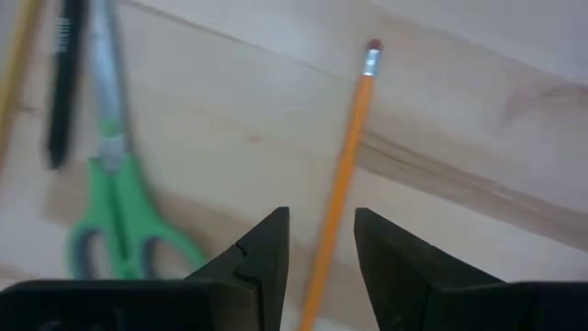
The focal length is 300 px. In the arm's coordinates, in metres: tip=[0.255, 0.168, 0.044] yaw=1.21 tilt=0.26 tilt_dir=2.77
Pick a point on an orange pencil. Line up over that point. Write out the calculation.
Orange pencil: pixel (342, 175)
Where the gripper would land: (311, 188)
Error right in the image: about 0.017 m
Error up in the image: about 0.008 m
Image right, in the arm's axes = (cos(yaw), sin(yaw)) = (cos(1.21), sin(1.21)) = (0.353, 0.936)
Image up, in the arm's axes = (-sin(yaw), cos(yaw)) = (-0.936, 0.353)
Move = error right * image right + error up * image up = 0.017 * (0.353, 0.936) + 0.008 * (-0.936, 0.353) = (-0.001, 0.019) m
Goal = tip + move = (0.255, 0.168) + (-0.001, 0.019) = (0.254, 0.187) m
Length of the move = sqrt((-0.001)^2 + 0.019^2) = 0.019 m
Lined up before moving (within 0.02 m)? 0.019 < 0.02, so yes
